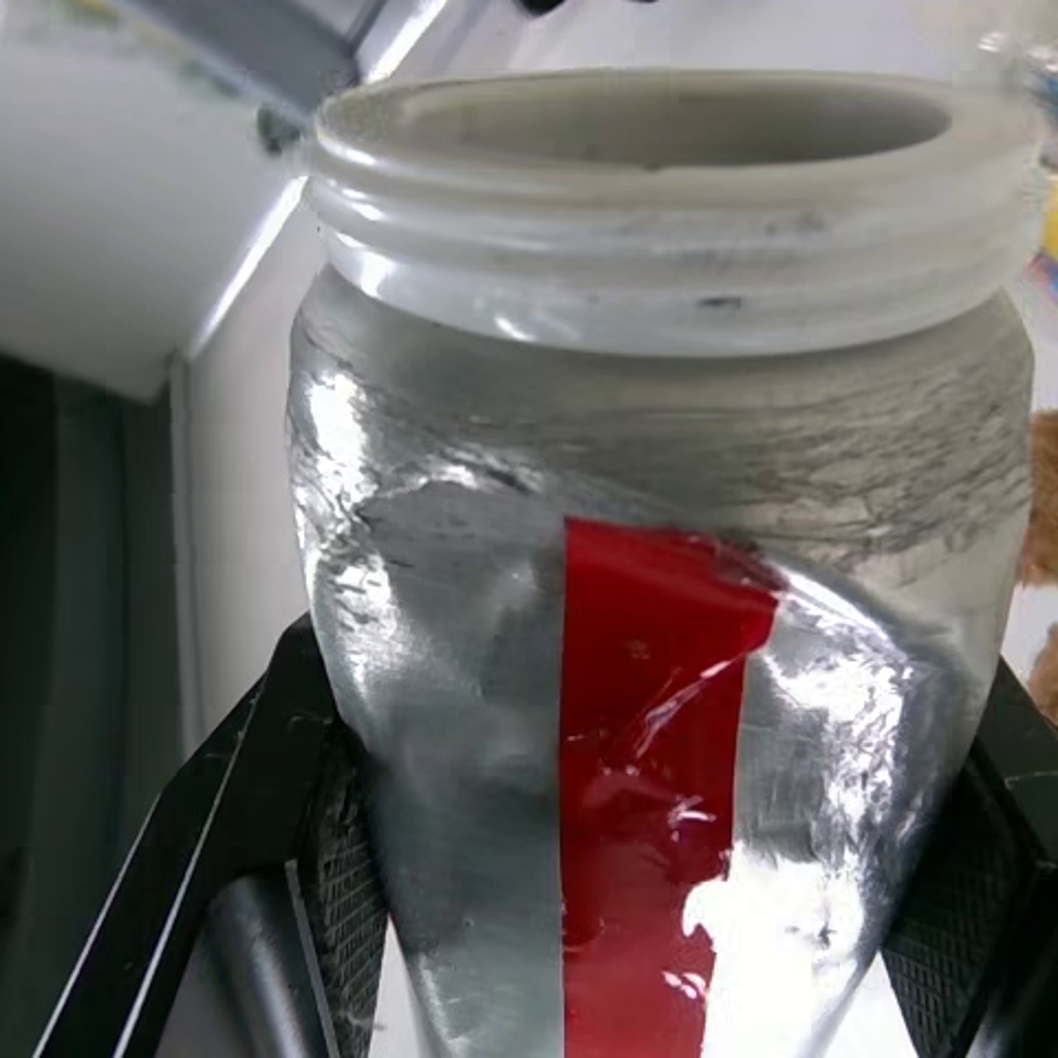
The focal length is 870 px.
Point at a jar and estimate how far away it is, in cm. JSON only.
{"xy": [660, 662], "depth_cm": 5.5}
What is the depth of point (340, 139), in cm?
5.9
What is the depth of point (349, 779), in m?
0.068
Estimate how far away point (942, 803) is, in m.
0.065
